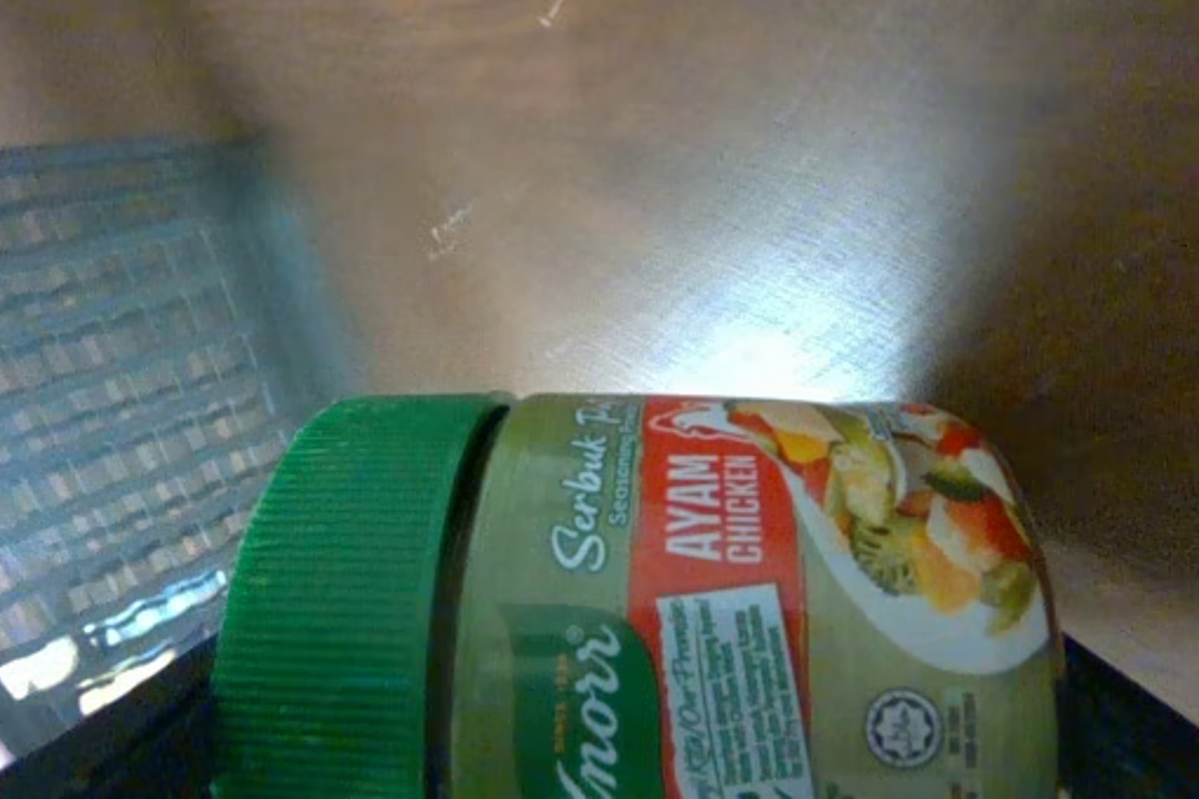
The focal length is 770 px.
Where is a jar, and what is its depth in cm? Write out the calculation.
Location: (685, 598)
Opposite edges: (229, 596), (1049, 596)
Size in the image = 1049 − 229 = 820 px
True size ≈ 7.6 cm
Depth = focal length × true size / size in the image = 770 × 7.6 / 820 = 7.1 cm
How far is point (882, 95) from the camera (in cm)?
10.4
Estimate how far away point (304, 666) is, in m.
0.067
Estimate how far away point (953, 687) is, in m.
0.064
